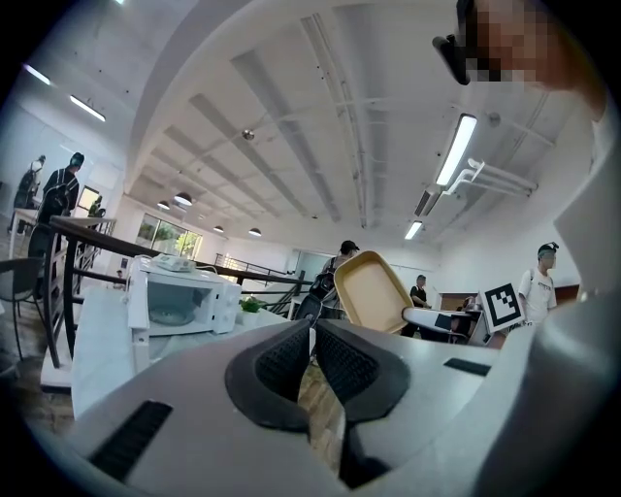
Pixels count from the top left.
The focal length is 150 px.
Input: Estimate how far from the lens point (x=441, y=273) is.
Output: 14.1 ft
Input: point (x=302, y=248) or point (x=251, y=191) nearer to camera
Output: Point (x=251, y=191)
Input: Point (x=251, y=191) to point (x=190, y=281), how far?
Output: 17.3 ft
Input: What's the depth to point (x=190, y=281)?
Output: 1.5 ft
